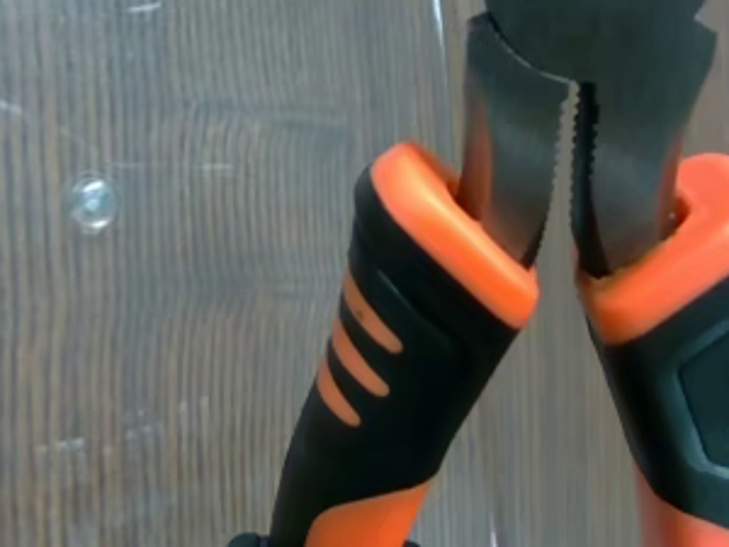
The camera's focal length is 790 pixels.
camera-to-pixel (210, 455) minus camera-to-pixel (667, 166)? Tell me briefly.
95 mm more distance.

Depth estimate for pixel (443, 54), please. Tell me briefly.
183 mm.

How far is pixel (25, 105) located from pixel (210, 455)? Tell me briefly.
My estimate is 78 mm.

